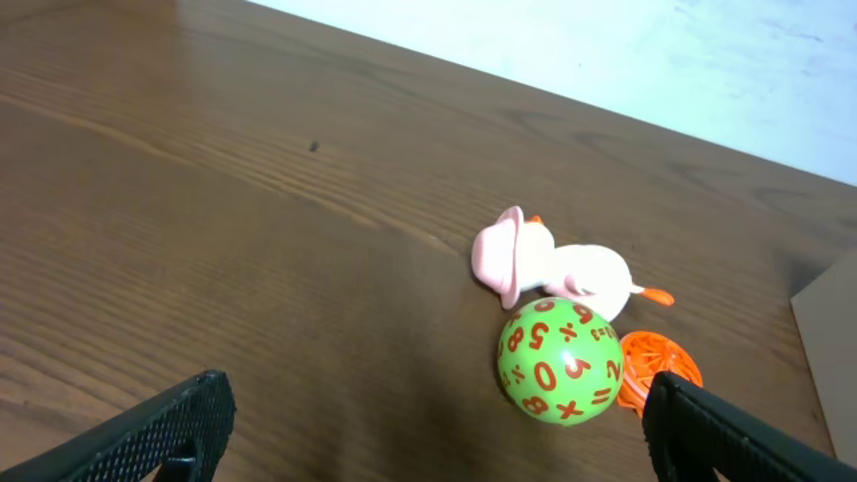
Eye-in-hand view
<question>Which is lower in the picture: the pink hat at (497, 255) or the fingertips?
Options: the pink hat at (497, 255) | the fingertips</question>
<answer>the fingertips</answer>
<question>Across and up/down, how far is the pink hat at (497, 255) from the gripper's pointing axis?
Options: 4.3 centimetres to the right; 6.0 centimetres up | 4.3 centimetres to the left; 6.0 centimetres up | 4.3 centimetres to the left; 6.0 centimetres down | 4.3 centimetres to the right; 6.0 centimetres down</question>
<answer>4.3 centimetres to the right; 6.0 centimetres down</answer>
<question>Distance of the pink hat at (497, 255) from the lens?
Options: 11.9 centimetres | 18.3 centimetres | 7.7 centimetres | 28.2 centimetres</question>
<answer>28.2 centimetres</answer>
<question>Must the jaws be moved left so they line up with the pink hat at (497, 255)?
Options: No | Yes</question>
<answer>No</answer>
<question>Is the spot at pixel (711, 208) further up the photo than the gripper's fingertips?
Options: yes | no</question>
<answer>yes</answer>
